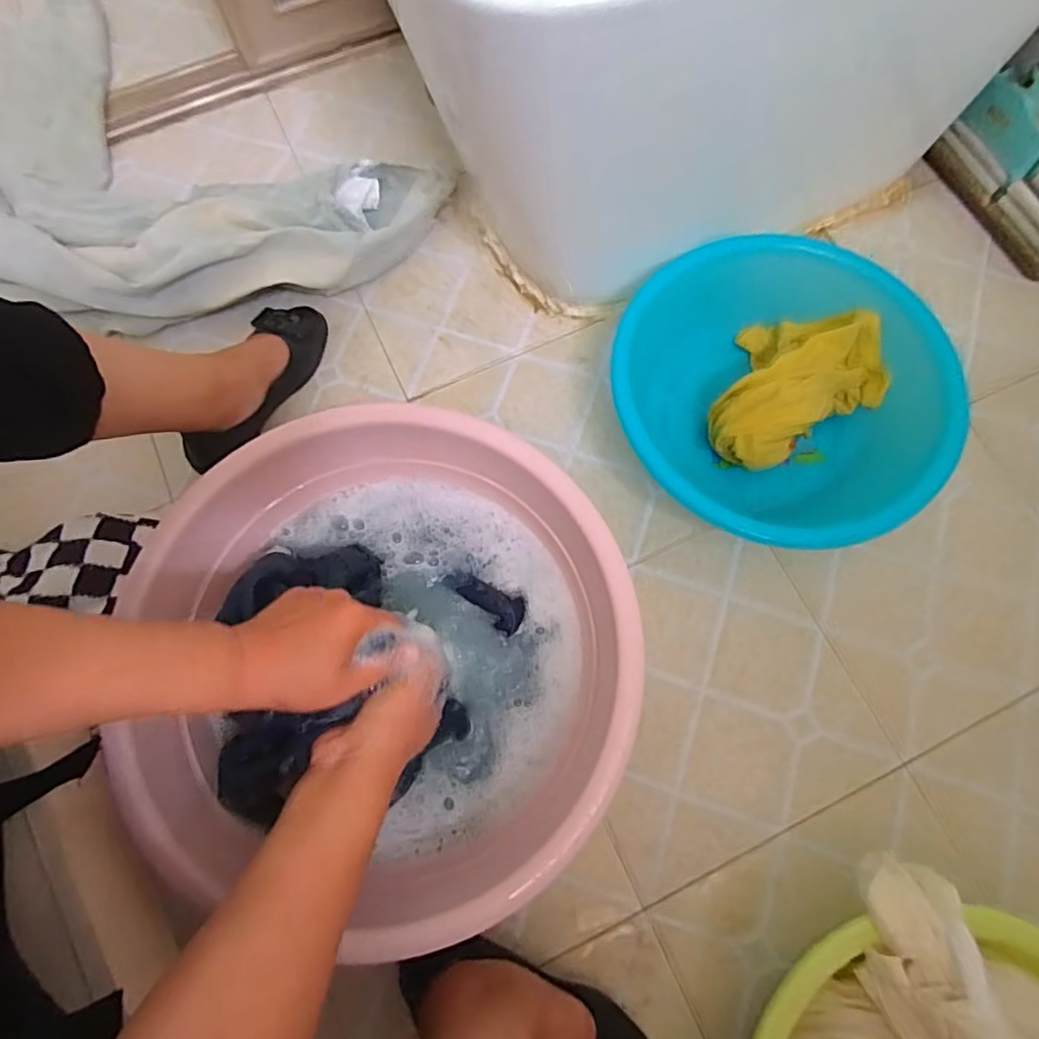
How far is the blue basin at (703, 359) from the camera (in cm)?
65.9
